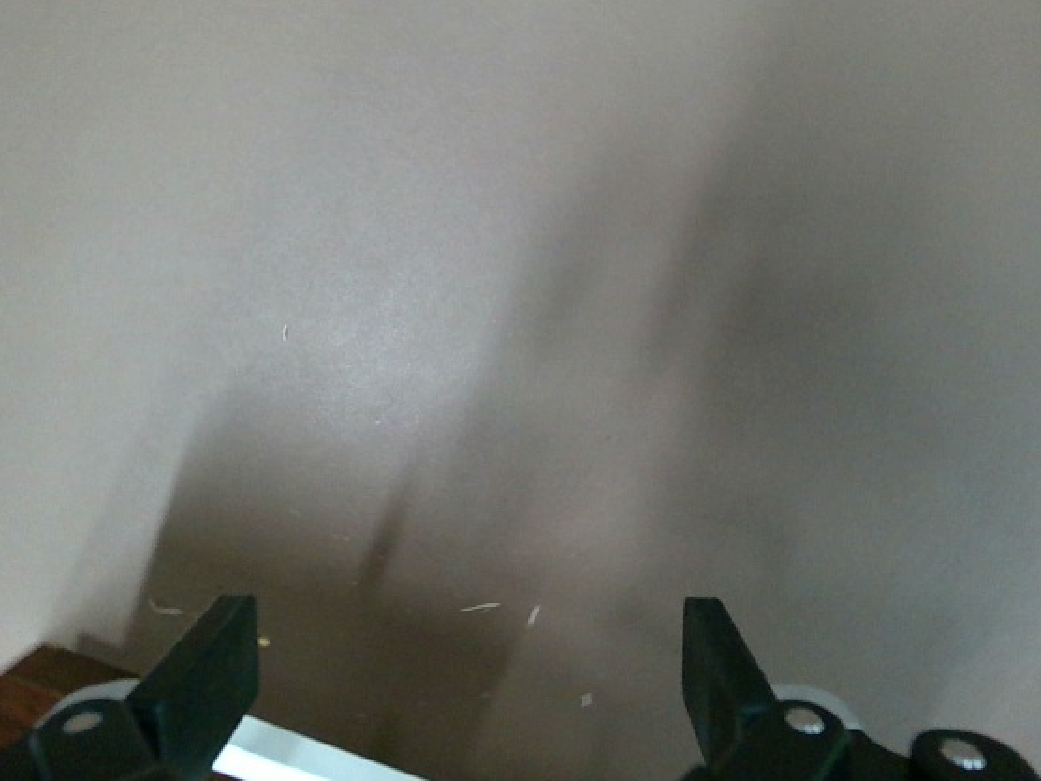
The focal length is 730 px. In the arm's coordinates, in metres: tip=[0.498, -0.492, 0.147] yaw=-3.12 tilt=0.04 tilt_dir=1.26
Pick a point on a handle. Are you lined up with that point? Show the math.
Handle: pixel (307, 755)
Spot straight below the gripper: (498, 437)
Error right in the picture ~ -0.087 m
Error up in the picture ~ -0.138 m
Picture right, in the arm's axes = (cos(yaw), sin(yaw)) = (cos(-3.12), sin(-3.12)) = (-1.000, -0.022)
Picture up, in the arm's axes = (-sin(yaw), cos(yaw)) = (0.022, -1.000)
Move = error right * picture right + error up * picture up = -0.087 * (-1.000, -0.022) + (-0.138) * (0.022, -1.000) = (0.084, 0.140) m
New position = tip + move = (0.498, -0.492) + (0.084, 0.140) = (0.582, -0.352) m
Length of the move = sqrt(0.084**2 + 0.140**2) = 0.163 m
Lined up (within 0.02 m)? 0.163 >= 0.02, so no
